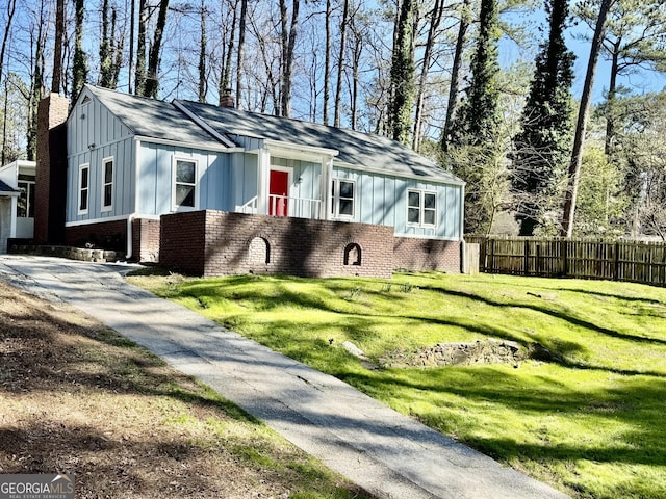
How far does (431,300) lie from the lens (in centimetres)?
1322

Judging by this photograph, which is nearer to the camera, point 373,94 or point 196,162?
point 196,162

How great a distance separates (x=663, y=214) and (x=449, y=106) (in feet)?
40.1

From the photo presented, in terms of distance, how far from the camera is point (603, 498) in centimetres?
593

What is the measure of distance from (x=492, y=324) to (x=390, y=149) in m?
14.7

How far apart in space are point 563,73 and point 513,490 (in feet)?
88.0

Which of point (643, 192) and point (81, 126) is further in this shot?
point (643, 192)

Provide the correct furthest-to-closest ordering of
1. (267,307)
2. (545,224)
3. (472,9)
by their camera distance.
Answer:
(472,9) → (545,224) → (267,307)

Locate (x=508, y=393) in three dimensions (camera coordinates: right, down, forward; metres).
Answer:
(2.39, 1.97, 8.79)

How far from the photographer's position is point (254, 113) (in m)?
23.3

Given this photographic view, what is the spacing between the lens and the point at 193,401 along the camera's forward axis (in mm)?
6348

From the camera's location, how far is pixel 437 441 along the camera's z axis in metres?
6.79

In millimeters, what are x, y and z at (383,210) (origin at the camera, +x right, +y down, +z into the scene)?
(1757, -1359, 22422)

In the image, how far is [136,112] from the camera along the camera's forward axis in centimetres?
1908

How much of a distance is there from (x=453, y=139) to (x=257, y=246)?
19.6 meters

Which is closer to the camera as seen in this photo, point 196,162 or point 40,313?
point 40,313

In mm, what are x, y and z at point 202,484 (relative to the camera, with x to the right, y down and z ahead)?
(-945, 1706, 4660)

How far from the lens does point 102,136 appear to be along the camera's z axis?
19.2 m

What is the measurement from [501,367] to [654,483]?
12.6 feet

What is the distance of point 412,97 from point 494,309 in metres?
19.4

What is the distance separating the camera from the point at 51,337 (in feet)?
23.4

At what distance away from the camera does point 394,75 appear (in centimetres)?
3077

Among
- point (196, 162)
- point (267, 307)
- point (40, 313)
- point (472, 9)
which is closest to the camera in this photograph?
point (40, 313)
